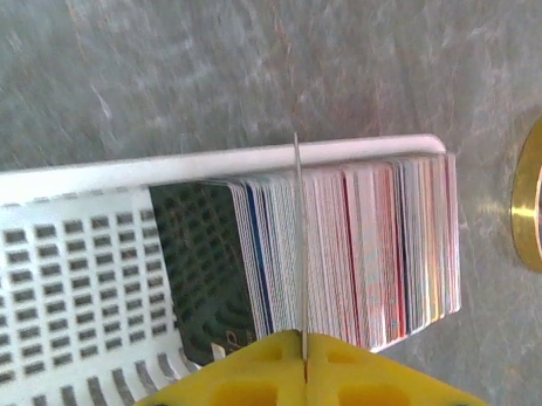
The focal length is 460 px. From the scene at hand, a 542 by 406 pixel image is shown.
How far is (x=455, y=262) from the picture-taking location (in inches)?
9.05

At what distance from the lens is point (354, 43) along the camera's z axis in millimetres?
244

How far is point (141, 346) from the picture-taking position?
205 millimetres

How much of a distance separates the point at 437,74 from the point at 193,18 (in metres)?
0.166

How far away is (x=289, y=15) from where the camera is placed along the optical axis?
0.721 ft

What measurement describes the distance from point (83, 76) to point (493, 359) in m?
0.374

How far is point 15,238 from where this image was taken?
0.172 metres

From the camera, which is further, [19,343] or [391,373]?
[19,343]

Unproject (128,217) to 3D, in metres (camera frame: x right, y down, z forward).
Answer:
(-0.058, 0.006, 0.193)

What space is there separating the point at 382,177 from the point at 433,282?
0.221 ft

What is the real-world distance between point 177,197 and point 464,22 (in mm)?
230

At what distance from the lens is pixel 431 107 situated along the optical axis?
0.285 metres

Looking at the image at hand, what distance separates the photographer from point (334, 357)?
0.266 feet

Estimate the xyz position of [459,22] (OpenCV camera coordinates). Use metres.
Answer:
(0.125, -0.119, 0.288)

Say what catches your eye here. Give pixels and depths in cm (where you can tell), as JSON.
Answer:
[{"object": "single credit card", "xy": [300, 246]}, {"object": "white slotted tray", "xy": [38, 294], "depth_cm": 17.9}]

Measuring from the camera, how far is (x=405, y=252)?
20.7 cm

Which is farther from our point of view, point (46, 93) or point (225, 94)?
point (225, 94)

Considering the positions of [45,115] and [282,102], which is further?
[282,102]
